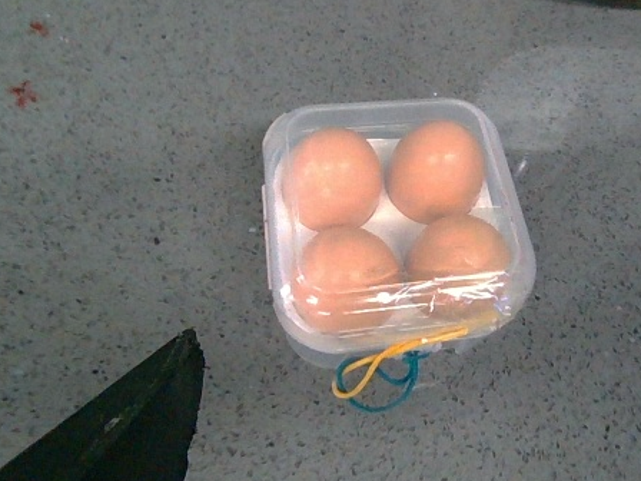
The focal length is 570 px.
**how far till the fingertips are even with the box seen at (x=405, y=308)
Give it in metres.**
About 0.086 m

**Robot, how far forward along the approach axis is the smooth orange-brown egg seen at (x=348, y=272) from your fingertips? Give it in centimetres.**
About 9.3 cm

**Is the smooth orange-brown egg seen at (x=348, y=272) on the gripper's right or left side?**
Left

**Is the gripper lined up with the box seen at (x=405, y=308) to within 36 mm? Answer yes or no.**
No

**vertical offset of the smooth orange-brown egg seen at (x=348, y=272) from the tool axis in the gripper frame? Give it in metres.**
0.046 m down

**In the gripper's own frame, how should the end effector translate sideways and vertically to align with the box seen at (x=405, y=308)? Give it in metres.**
0.001 m left, then 0.057 m down

